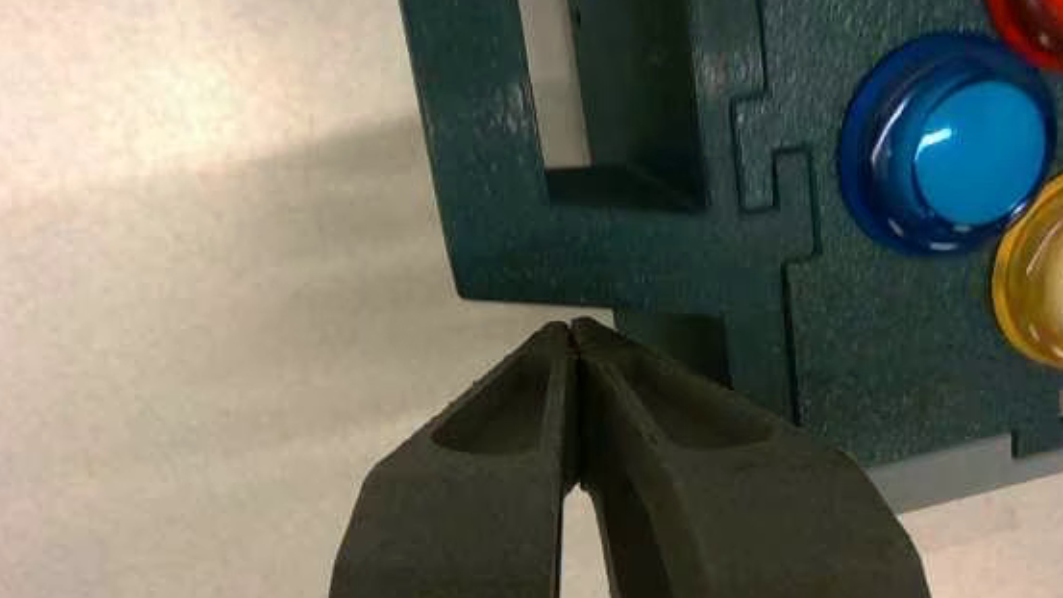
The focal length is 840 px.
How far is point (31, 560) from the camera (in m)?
0.20
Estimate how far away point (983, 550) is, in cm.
25.1
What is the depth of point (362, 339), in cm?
20.6
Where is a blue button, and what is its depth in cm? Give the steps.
Pixel: (952, 120)
Opposite edges: (947, 35), (947, 252)
Span in the image = 252 - 35 = 217 px
Real span ≈ 3.2 cm
Distance from the camera = focal length · real span / span in the image = 840 · 3.2 / 217 = 12.4 cm
